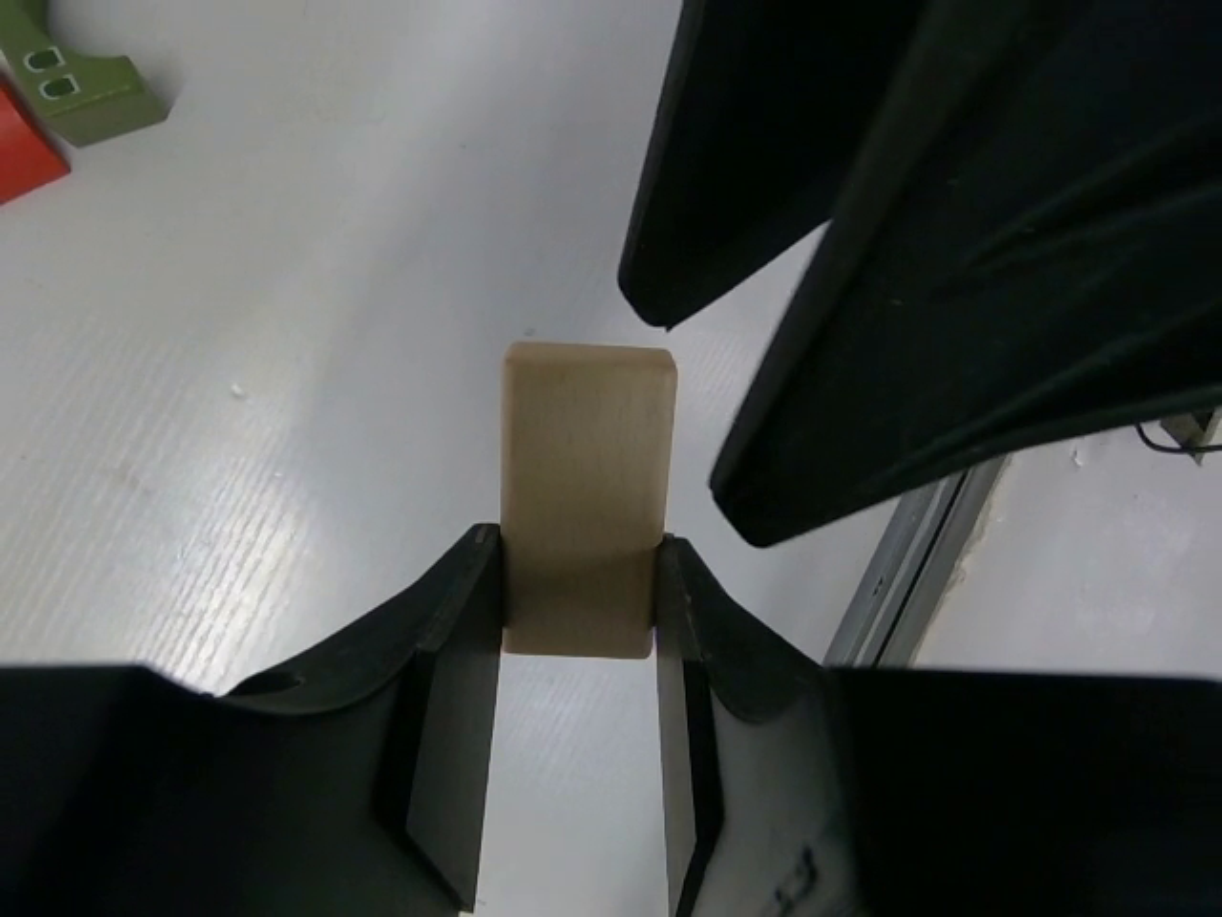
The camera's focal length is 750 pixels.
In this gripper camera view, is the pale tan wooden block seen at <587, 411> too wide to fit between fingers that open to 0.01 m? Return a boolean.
true
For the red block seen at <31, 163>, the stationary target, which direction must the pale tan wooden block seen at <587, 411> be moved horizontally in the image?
left
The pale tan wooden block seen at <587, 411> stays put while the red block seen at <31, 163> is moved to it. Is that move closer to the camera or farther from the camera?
closer
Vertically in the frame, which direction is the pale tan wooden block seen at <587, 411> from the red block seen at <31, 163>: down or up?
down
